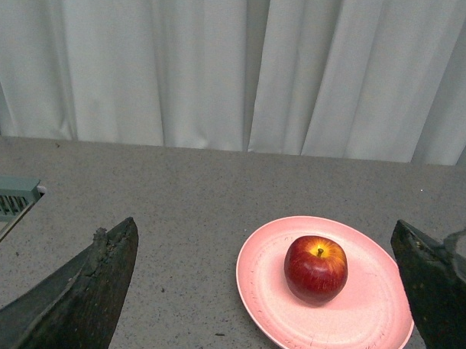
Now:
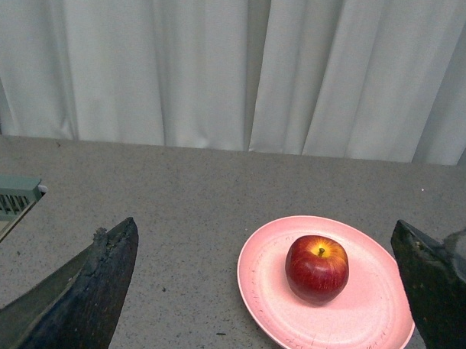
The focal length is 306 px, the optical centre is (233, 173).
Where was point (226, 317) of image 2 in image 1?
[225, 317]
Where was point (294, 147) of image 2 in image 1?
[293, 148]
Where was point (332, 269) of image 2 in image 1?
[331, 269]
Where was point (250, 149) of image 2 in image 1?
[249, 149]
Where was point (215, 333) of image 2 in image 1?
[214, 333]
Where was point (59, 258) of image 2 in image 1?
[58, 259]
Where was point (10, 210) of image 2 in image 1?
[9, 211]
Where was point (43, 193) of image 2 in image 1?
[42, 194]
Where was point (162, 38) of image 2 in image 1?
[161, 39]
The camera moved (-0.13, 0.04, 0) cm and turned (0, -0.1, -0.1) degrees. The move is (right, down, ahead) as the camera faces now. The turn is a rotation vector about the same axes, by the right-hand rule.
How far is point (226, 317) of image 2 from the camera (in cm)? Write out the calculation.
Match in image 1: (225, 317)
Lens distortion: small
With the camera's turn undone = (225, 317) rotated by (0, 0.1, 0.1) degrees = (225, 317)
Disparity in x = 225 - 226 = -1 px, too small to triangulate
Estimated depth: about 37.4 cm
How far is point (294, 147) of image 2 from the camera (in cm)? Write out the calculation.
Match in image 1: (293, 148)
Lens distortion: small
With the camera's turn undone = (293, 148) rotated by (0, 0.1, 0.1) degrees = (294, 148)
Disparity in y = 148 - 147 = 1 px, too small to triangulate
Estimated depth: about 72.5 cm
